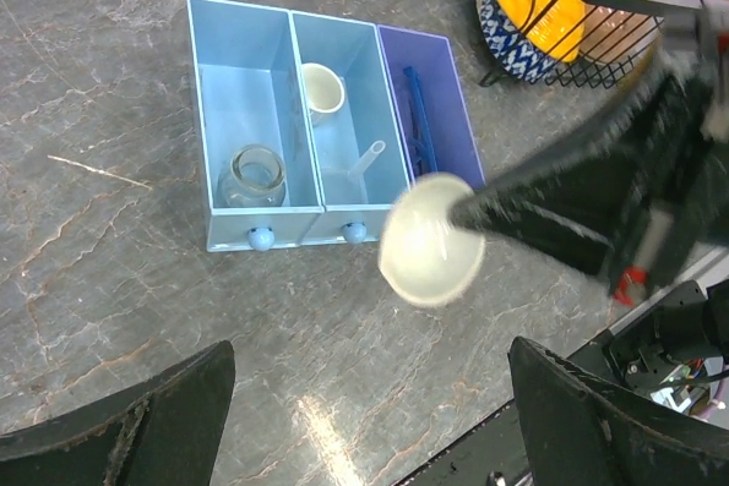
[request] Give the distance from the end effector fingertips to the blue three-compartment tray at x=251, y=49.
A) 0.102 m
B) 0.340 m
C) 0.619 m
D) 0.186 m
[reply] B
[request] If the gripper moves 0.05 m in the direction it points, is it still short of the smaller white dish at x=428, y=257, or not?
A) No
B) Yes
[reply] B
[request] How much left-right adjustment before the fingers are lined up with the smaller white dish at x=428, y=257?
A) 0.028 m to the right
B) 0.028 m to the left
[reply] A
